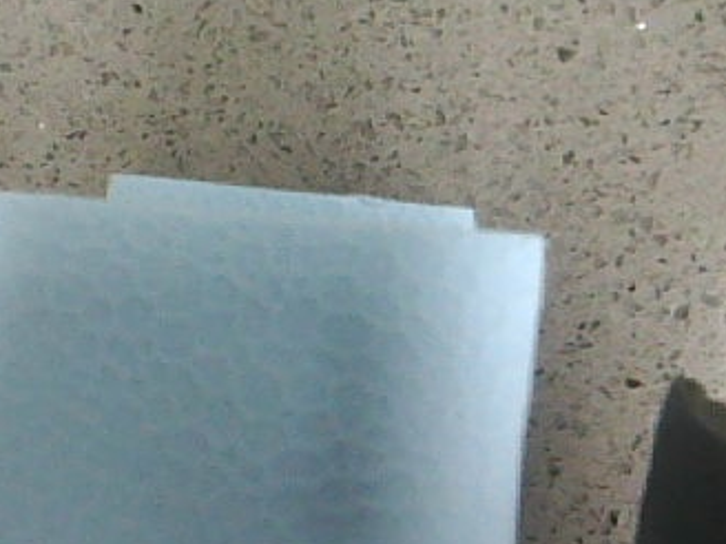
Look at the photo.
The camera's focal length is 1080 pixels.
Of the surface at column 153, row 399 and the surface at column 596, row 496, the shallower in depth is the surface at column 153, row 399.
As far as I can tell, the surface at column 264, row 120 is 9.2 inches from the camera.
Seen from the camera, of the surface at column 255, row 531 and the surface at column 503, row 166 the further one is the surface at column 503, row 166.
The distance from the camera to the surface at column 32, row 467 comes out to 4.2 inches.
